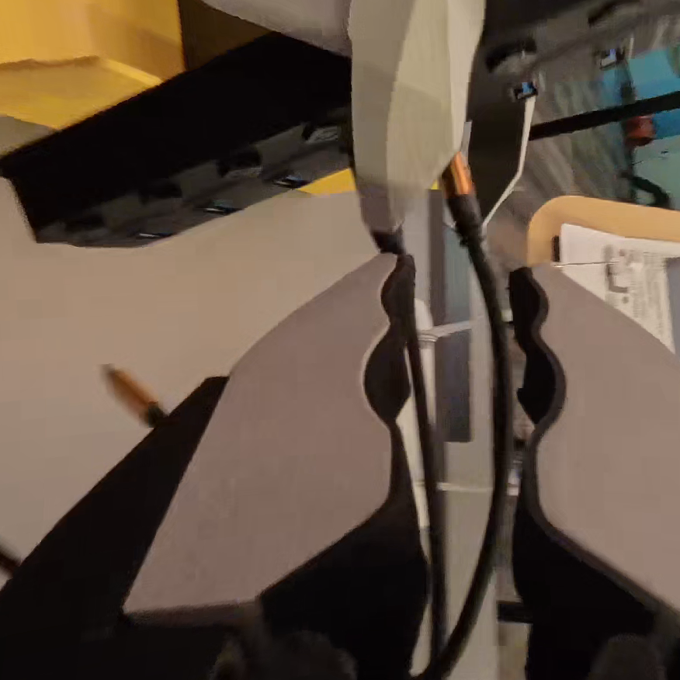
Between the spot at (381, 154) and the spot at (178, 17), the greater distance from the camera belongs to the spot at (178, 17).
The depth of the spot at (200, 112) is 0.143 m.
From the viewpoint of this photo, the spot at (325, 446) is 0.084 m away.
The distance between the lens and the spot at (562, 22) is 0.111 m.
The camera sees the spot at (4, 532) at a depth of 0.307 m.
